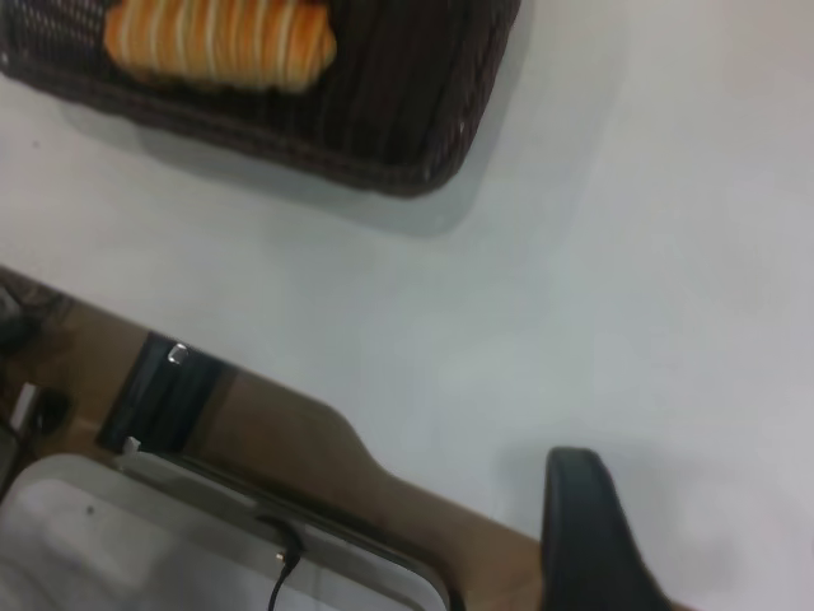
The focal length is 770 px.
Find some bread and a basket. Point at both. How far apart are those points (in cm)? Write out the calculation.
Bread: at (238, 43), depth ≈ 48.5 cm
Basket: at (388, 120), depth ≈ 52.1 cm
Difference in the image plane ≈ 10.0 cm
Depth difference = 52.1 − 48.5 = 3.6 cm
Distance = √(difference in the image plane² + depth difference²) = √(10.0² + 3.6²) = 10.6 cm
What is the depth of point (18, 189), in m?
0.550
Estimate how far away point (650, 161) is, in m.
0.504
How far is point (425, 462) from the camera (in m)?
0.491
